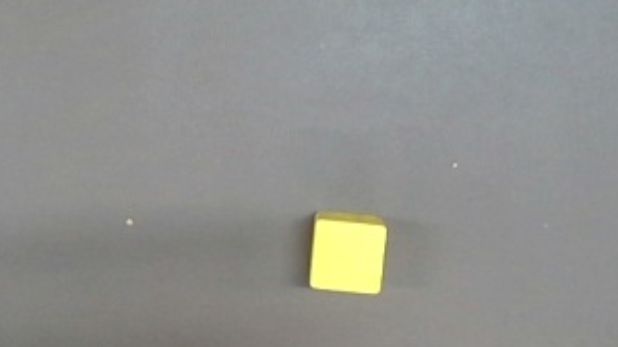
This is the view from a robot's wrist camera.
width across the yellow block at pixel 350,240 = 51 mm
